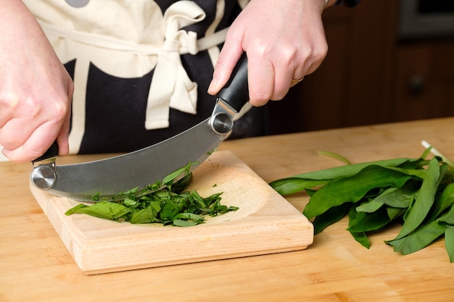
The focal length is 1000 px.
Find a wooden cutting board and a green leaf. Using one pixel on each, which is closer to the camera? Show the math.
Wooden cutting board: pixel (187, 242), depth ≈ 82.9 cm
Green leaf: pixel (349, 169), depth ≈ 95.2 cm
Depths: 82.9 < 95.2
Closer: wooden cutting board
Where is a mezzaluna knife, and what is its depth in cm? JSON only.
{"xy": [145, 158], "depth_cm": 91.6}
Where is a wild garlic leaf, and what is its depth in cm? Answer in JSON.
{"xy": [352, 188], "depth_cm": 91.4}
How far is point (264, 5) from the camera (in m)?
0.955
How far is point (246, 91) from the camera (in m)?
0.933
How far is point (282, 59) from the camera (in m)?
0.935
